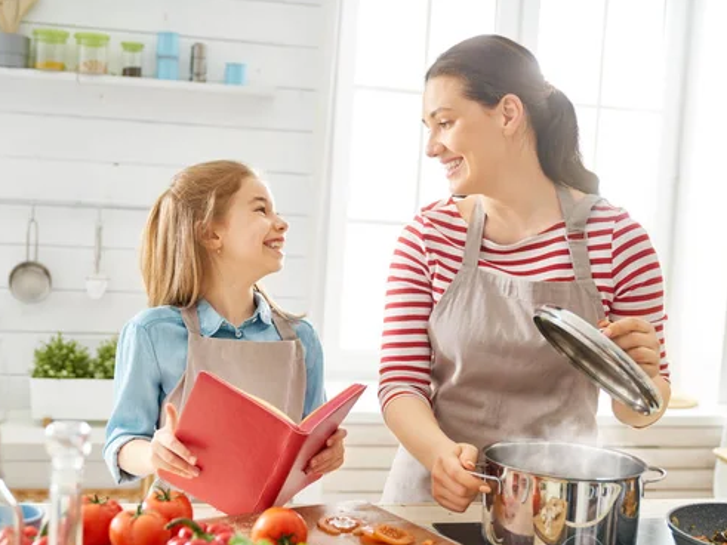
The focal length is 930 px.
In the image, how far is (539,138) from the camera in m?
1.79

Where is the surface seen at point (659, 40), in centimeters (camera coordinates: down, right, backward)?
(-91, 116, -366)

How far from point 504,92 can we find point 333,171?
1.67 meters

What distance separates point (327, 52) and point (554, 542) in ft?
7.49

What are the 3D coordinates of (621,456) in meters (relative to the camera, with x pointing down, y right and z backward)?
(0.27, 0.37, -1.35)

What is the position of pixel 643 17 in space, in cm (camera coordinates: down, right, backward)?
(-100, 109, -363)

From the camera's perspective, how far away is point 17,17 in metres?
2.89

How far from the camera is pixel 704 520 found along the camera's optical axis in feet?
4.54

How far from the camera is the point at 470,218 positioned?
1800 millimetres

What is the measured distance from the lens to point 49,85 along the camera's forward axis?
2.98m

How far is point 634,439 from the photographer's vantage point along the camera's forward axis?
127 inches

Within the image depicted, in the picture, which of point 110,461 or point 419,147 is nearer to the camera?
point 110,461

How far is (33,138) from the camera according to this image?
299cm

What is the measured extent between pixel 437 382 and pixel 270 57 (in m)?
1.72

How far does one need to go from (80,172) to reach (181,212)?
4.25 ft

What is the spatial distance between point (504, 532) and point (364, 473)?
1.78 m

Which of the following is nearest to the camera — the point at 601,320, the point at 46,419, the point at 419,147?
the point at 601,320

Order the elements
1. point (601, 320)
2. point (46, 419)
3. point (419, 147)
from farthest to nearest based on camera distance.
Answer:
1. point (419, 147)
2. point (46, 419)
3. point (601, 320)

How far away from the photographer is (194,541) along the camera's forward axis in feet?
3.44

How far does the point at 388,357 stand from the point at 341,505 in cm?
35

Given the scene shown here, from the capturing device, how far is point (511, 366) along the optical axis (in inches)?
67.0

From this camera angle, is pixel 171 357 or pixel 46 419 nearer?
pixel 171 357

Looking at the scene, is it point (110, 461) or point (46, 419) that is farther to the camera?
point (46, 419)
